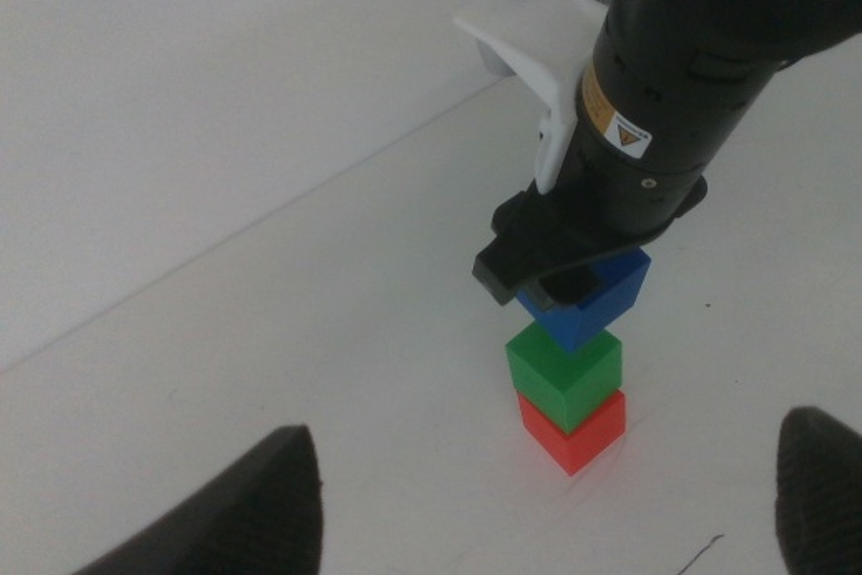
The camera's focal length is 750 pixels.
Give me the side offset to the green cube, measured from the fingertips. Don't use digits.
Answer: Right: two centimetres
Project the fingertip-to-green cube vector onto the approach axis: how long is it? Don't use digits.
Answer: Twenty-nine centimetres
